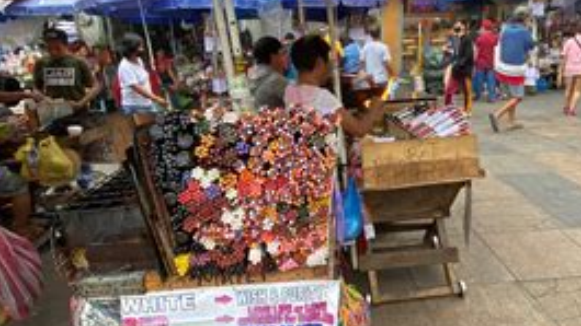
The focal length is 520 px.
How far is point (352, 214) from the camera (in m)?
3.141
